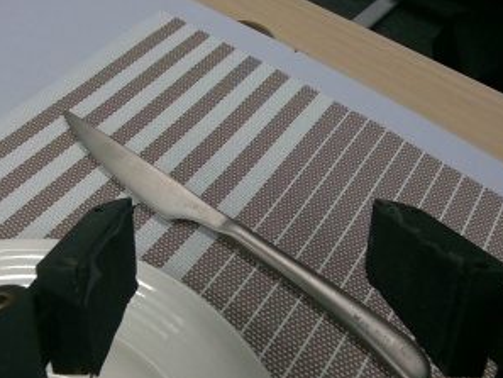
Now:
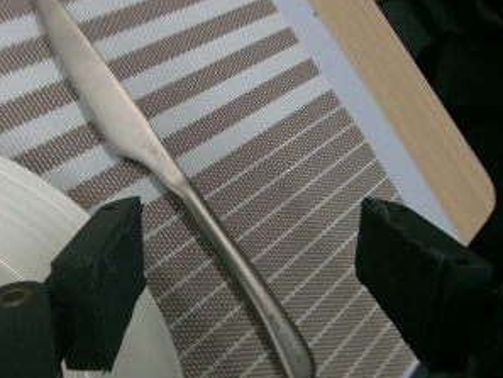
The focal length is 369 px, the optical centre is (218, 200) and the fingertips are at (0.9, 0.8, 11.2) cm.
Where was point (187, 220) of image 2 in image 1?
[244, 254]
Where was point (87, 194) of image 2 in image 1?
[152, 260]
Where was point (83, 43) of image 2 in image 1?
[116, 147]
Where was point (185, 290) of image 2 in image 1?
[263, 317]
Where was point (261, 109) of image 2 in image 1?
[277, 141]
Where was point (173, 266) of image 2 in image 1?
[245, 299]
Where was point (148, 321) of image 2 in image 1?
[219, 344]
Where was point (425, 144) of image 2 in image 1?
[458, 113]
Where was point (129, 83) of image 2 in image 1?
[160, 163]
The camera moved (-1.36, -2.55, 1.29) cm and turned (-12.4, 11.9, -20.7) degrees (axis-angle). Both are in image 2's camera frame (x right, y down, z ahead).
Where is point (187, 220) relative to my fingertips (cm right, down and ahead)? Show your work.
Same point in image 1: (244, 254)
Lens distortion: small
With the camera's turn undone = (244, 254) rotated by (12.4, -11.9, 20.7) degrees = (162, 167)
Parallax in y = 167 - 220 = -53 px
Pixels from centre = 167 - 200 = -33 px
Depth = (focal length · move down - pixels from centre · move ahead) / parallax = (369 · (-2.55) - (-33) · 1.29) / (-53) = (-940.95 - (-42.57)) / (-53) = -898.38 / (-53) = 17.0 cm
Right of the camera = (x - centre x) · depth / focal length = (187 - 218) · 17.0 / 369 = -1.4 cm
Down from the camera = (y - centre y) · depth / focal length = (220 - 200) · 17.0 / 369 = 0.9 cm
Offset = (right, down, depth) - fingertips = (-1.4, 0.9, 17.0) - (0.9, 0.8, 11.2) = (-2.3, 0.1, 5.8) cm
Between the fingers? no
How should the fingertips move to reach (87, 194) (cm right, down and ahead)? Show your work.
Same point in image 1: (152, 260)
Lens distortion: small
With the camera's turn undone = (152, 260) rotated by (12.4, -11.9, 20.7) degrees = (67, 139)
Parallax in y = 139 - 194 = -55 px
Pixels from centre = 139 - 200 = -61 px
Depth = (focal length · move down - pixels from centre · move ahead) / parallax = (369 · (-2.55) - (-61) · 1.29) / (-55) = (-940.95 - (-78.69)) / (-55) = -862.26 / (-55) = 15.7 cm
Right of the camera = (x - centre x) · depth / focal length = (87 - 218) · 15.7 / 369 = -5.6 cm
Down from the camera = (y - centre y) · depth / focal length = (194 - 200) · 15.7 / 369 = -0.3 cm
Offset = (right, down, depth) - fingertips = (-5.6, -0.3, 15.7) - (0.9, 0.8, 11.2) = (-6.5, -1.1, 4.5) cm
Between the fingers? no
